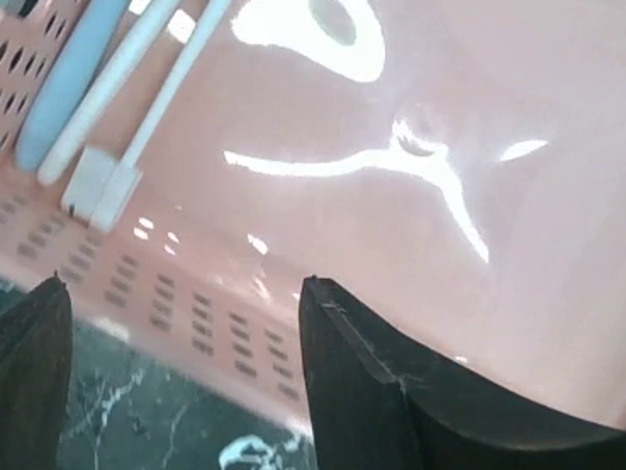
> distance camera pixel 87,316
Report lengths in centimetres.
19.9cm
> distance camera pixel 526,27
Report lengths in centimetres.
28.9cm
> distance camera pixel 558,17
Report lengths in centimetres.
29.0cm
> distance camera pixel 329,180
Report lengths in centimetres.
28.8cm
